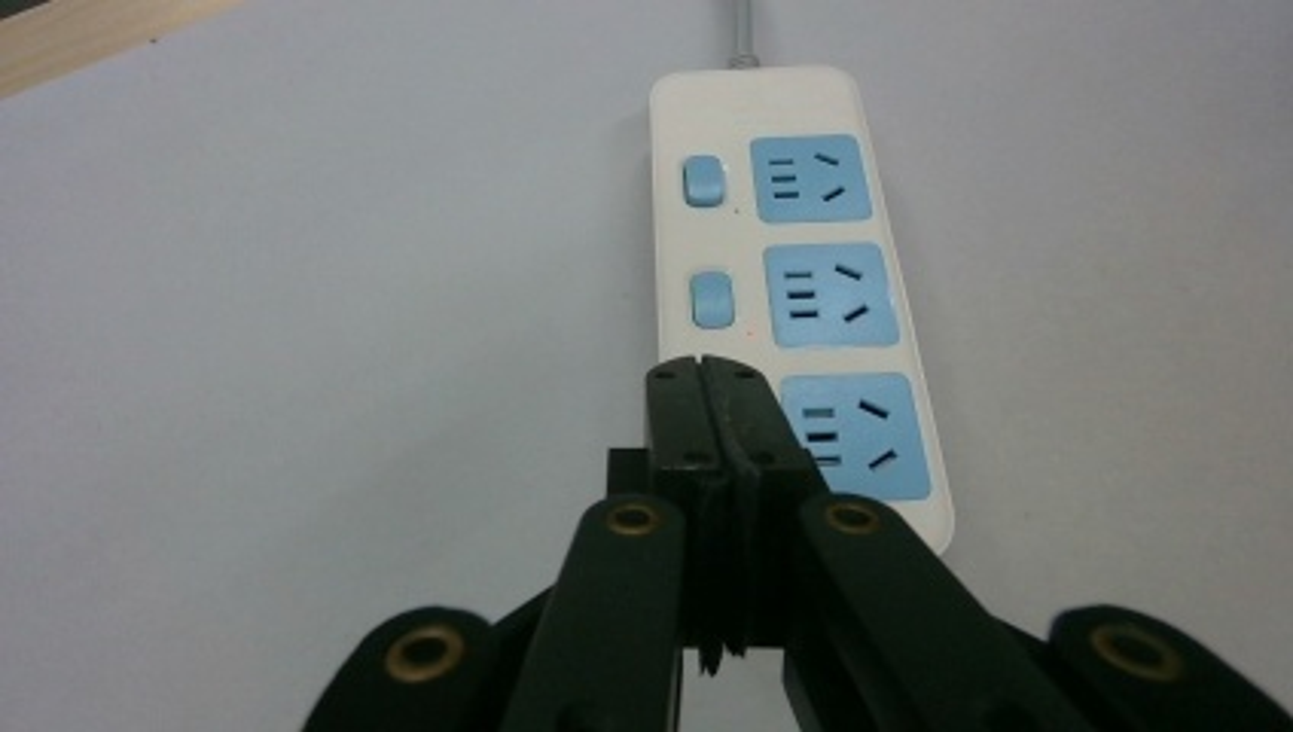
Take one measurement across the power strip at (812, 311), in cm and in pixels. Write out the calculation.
True size: about 7.2 cm
Edges: (659, 345), (903, 291)
Size in pixels = sqrt((903 - 659)^2 + (345 - 291)^2) = 250 px
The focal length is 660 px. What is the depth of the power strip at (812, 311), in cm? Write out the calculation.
Distance from the camera = focal length * true size / size in pixels = 660 * 7.2 / 250 = 19.0 cm
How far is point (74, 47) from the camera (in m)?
0.295
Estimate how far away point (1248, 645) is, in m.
0.170
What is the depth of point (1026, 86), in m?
0.261
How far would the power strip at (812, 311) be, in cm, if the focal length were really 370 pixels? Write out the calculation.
Distance from the camera = focal length * true size / size in pixels = 370 * 7.2 / 250 = 10.7 cm
